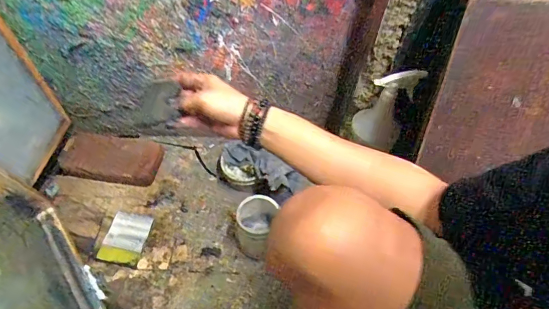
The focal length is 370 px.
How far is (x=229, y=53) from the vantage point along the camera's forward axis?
2.943 ft

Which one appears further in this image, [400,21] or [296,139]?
[400,21]

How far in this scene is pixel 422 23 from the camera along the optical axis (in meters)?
0.697

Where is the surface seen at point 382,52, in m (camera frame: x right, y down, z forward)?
(0.220, -0.207, 0.746)

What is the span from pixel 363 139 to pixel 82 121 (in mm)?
810

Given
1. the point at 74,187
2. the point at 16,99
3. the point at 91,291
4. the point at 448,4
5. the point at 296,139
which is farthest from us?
the point at 74,187

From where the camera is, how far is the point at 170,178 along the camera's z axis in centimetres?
105.8

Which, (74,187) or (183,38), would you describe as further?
(74,187)

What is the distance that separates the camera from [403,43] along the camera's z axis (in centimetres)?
73.3

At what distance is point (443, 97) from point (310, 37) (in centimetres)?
44.1

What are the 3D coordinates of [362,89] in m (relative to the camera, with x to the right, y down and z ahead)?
(0.204, -0.151, 0.854)

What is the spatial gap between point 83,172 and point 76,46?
351 millimetres

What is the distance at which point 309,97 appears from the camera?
1002 millimetres

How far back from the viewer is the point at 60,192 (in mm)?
1020

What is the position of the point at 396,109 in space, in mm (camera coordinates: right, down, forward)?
(255, -95, 769)

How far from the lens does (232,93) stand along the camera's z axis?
50.2cm

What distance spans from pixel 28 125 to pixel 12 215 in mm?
287

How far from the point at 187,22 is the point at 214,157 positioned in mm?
395

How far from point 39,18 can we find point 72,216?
49.3 centimetres

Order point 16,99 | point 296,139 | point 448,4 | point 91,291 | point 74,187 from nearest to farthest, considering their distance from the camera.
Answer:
point 296,139 < point 448,4 < point 91,291 < point 16,99 < point 74,187

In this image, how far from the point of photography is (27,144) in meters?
0.921

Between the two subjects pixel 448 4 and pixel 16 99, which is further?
pixel 16 99

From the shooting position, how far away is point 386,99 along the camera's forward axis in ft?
2.488
